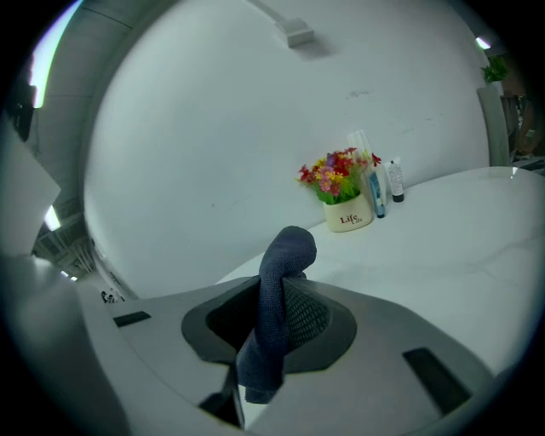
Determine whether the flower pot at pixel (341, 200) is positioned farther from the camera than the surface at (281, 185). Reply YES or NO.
NO
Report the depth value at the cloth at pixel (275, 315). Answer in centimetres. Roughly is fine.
approximately 9cm
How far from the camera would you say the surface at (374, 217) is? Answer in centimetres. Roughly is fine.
approximately 28cm
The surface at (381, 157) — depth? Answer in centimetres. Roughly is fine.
approximately 29cm
